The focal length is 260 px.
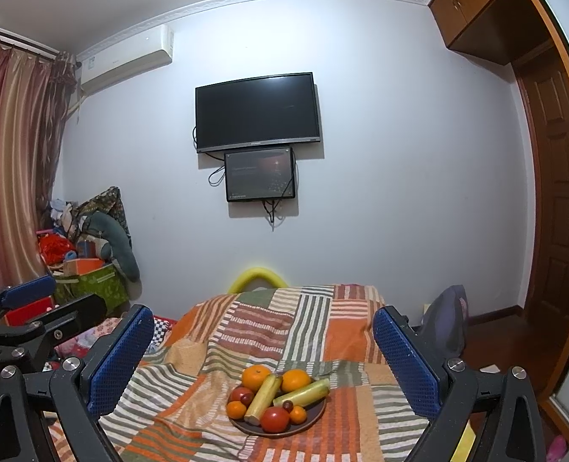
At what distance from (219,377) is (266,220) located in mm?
1102

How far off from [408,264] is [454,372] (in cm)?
160.3

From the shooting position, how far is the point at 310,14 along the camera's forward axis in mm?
1334

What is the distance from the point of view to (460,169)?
139.7 cm

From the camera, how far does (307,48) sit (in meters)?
1.376

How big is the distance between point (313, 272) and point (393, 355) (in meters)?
1.466

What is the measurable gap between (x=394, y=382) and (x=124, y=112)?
2.118 m

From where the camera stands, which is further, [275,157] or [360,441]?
[275,157]

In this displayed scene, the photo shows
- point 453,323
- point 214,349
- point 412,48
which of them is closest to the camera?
point 214,349

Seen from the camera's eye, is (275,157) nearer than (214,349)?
No

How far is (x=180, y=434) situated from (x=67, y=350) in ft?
2.676

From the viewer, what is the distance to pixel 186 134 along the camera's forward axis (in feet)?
4.918

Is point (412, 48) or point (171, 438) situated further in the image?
point (412, 48)

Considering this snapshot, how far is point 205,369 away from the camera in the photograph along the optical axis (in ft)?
1.814

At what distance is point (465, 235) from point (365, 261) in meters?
0.742

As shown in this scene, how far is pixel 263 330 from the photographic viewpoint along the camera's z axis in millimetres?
691

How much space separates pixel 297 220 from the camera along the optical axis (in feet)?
4.975

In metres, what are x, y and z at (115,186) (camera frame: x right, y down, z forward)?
(-1.200, -0.329, 1.572)

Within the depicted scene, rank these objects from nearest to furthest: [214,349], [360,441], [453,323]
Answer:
1. [360,441]
2. [214,349]
3. [453,323]

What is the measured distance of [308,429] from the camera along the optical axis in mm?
354

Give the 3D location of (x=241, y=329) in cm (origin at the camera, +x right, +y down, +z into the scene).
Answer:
(-11.6, 27.3, 68.4)

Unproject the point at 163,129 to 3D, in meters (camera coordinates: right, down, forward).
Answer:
(-0.787, -0.678, 1.504)

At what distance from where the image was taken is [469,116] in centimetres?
133.9
